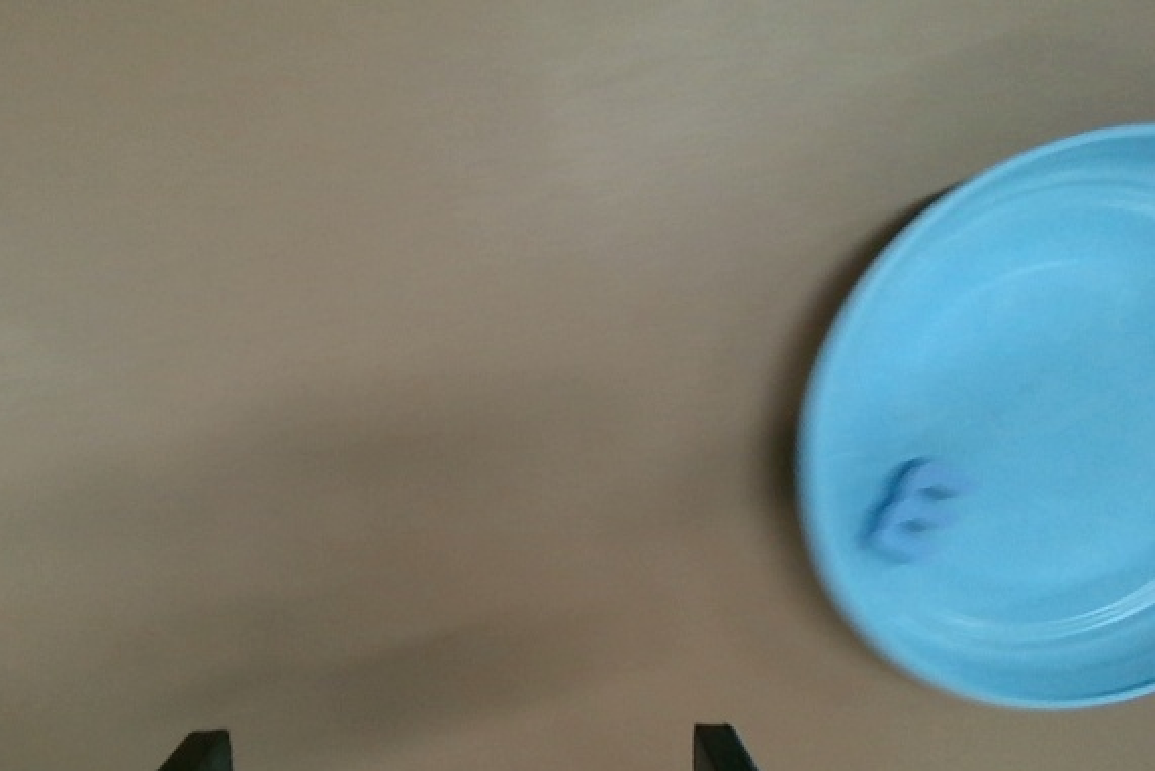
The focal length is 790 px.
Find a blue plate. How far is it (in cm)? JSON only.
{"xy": [980, 442], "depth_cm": 27.3}
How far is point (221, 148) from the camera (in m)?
0.255
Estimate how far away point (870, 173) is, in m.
0.258
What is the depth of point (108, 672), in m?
0.296
